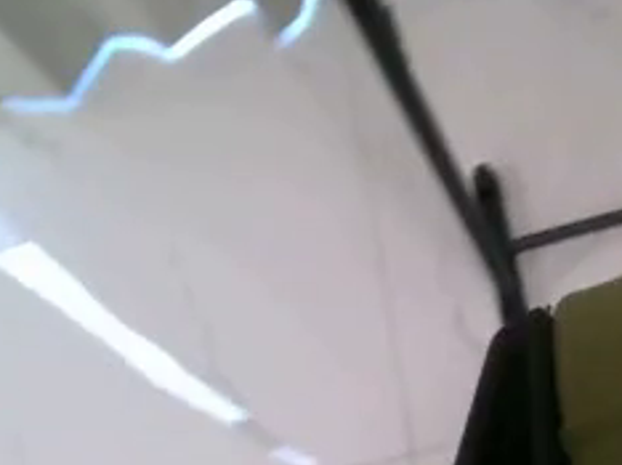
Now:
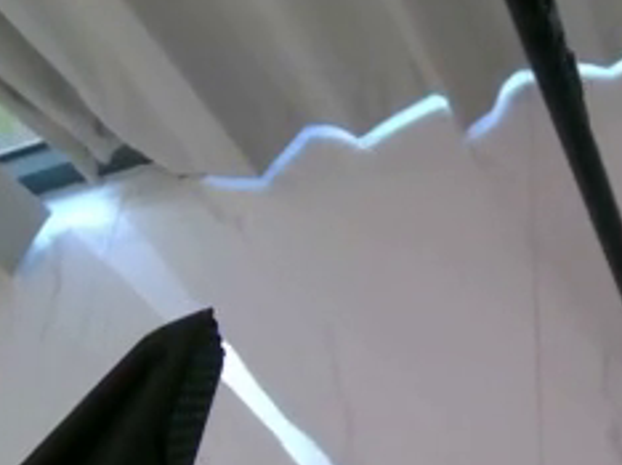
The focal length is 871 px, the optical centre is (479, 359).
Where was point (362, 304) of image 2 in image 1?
[200, 220]
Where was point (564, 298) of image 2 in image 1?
[395, 198]
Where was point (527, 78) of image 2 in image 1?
out of view
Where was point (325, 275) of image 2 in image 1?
[156, 194]
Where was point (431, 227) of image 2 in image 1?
[257, 137]
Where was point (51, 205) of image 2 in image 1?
out of view
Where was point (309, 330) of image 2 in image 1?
[150, 252]
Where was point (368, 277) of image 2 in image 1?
[200, 193]
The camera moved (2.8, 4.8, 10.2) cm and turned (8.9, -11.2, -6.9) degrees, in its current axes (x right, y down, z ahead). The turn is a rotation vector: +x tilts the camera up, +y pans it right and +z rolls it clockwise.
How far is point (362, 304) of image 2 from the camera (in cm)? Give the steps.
Same point in image 1: (200, 220)
Lens distortion: small
With the camera's turn undone = (200, 220) rotated by (-8.9, 11.2, 6.9) degrees = (391, 339)
Parallax in y = 339 - 304 = 35 px
Pixels from centre = 339 - 359 = -20 px
Depth = (focal length × move down - pixels from centre × move ahead) / parallax = (871 × 4.8 - (-20) × 10.2) / 35 = (4180.8 - (-204)) / 35 = 4384.8 / 35 = 125.3 cm
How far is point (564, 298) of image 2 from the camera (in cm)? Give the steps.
Same point in image 1: (395, 198)
Lens distortion: small
With the camera's turn undone = (395, 198) rotated by (-8.9, 11.2, 6.9) degrees = (577, 336)
Parallax in y = 336 - 298 = 38 px
Pixels from centre = 336 - 359 = -23 px
Depth = (focal length × move down - pixels from centre × move ahead) / parallax = (871 × 4.8 - (-23) × 10.2) / 38 = (4180.8 - (-234.6)) / 38 = 4415.4 / 38 = 116.2 cm
